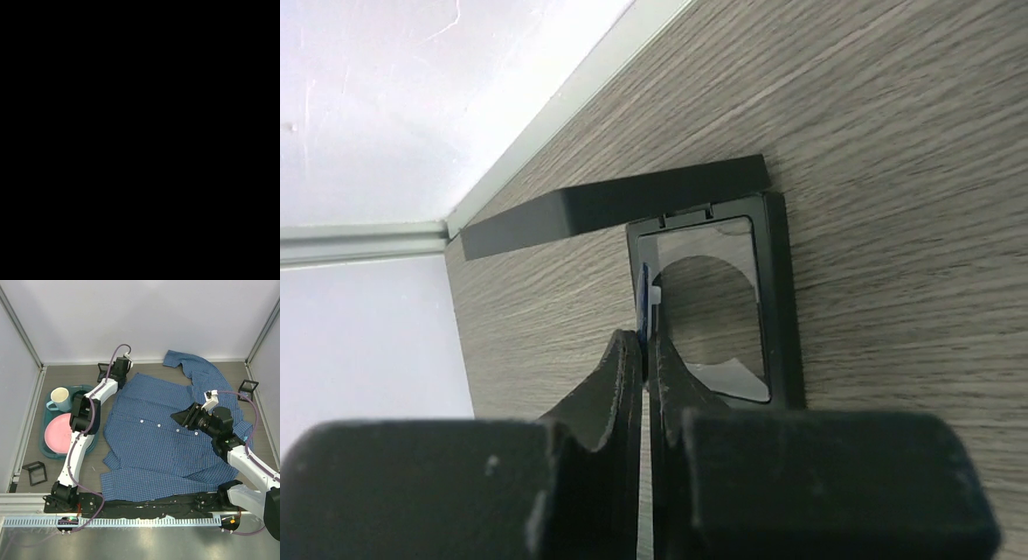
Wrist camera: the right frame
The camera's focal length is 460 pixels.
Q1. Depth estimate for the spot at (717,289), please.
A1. 15.5cm

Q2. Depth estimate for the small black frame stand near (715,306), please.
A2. 15.8cm

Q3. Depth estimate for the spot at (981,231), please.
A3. 9.8cm

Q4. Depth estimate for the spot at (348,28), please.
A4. 18.4cm

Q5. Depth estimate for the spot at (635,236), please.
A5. 17.6cm

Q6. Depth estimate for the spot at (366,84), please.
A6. 22.3cm

